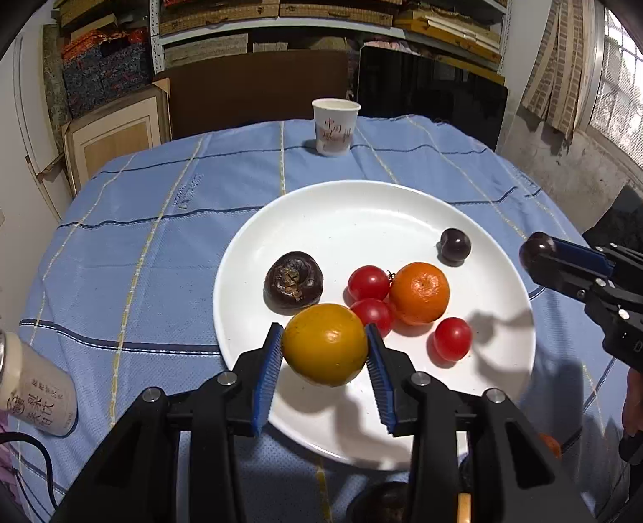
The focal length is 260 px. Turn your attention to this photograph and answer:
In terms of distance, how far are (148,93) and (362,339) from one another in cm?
127.5

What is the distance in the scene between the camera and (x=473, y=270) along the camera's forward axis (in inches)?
8.63

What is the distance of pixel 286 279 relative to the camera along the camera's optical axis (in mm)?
179

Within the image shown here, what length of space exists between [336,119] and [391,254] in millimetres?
220

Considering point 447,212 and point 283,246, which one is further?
point 447,212

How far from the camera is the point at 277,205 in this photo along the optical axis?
0.223 metres

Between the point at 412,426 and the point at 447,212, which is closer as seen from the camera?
the point at 412,426

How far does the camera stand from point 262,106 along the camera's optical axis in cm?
98.7

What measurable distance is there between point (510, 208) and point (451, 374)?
12.06 inches

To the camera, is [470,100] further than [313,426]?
Yes

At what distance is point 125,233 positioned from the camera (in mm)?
243

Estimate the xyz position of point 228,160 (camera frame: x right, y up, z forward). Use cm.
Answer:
(-14.5, 15.9, 36.2)

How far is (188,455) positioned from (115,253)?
22.7cm

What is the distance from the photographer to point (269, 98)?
0.971 m

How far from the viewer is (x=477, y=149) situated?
0.461m

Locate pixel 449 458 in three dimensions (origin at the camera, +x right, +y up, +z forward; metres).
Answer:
(0.031, -0.047, 0.042)

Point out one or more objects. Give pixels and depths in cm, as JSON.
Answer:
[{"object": "mandarin", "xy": [418, 292], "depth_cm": 16.2}, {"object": "white plate", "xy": [368, 209], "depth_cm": 25.8}, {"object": "yellow-orange fruit", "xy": [325, 345], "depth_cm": 9.3}, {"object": "dark brown fruit", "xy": [293, 281], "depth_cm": 17.9}, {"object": "cherry", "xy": [455, 244], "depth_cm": 21.3}]

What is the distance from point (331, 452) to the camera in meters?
0.099
